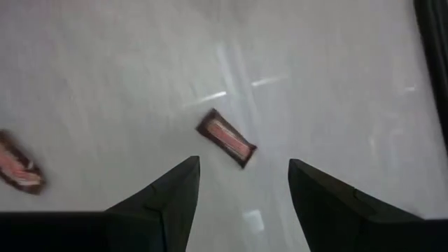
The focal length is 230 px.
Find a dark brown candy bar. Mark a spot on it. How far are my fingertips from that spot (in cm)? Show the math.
Where the fingertips would meet: at (246, 165), depth ~ 10.9 cm
Dark brown candy bar: at (213, 128), depth ~ 30.6 cm
Forward = object depth - fingertip depth = 30.6 - 10.9 = 19.7 cm
Right of the fingertips ~ -2.5 cm
Down from the fingertips ~ -1.7 cm
Distance = sqrt(forward**2 + right**2 + down**2) = sqrt(19.7**2 + (-2.5)**2 + (-1.7)**2) = 19.9 cm
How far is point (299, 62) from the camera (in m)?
0.335
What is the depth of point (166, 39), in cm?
31.0
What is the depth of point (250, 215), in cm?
33.3
